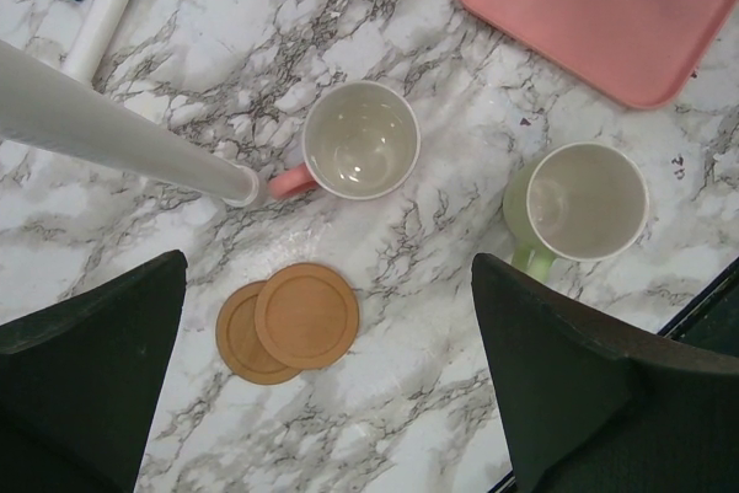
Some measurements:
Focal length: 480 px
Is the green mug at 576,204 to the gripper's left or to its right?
right
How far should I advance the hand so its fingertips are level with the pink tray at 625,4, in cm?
32.7 cm
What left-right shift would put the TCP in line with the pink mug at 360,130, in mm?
right by 17 mm
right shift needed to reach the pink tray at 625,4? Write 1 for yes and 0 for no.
1
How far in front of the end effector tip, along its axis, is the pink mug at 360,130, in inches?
9.2 in
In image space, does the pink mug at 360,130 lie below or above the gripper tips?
above
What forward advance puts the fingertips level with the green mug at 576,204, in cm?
17.5 cm
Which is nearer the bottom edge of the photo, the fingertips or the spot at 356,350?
the spot at 356,350
